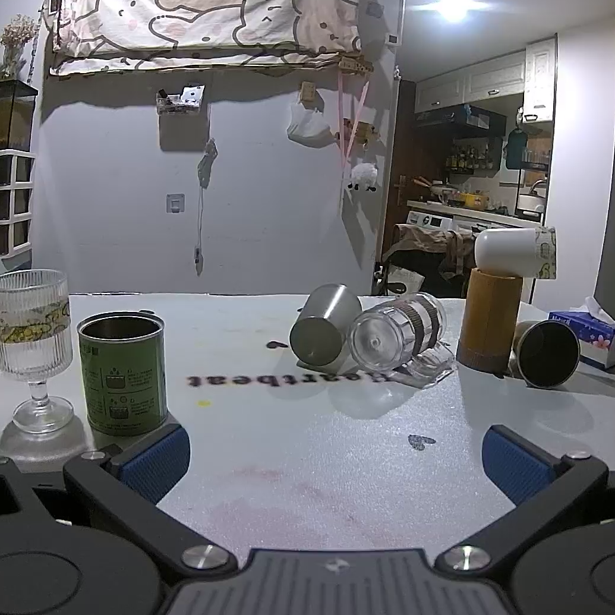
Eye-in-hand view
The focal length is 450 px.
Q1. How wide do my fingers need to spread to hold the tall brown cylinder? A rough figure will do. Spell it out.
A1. Seven centimetres

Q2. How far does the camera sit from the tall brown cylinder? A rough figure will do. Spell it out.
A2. Fifty-one centimetres

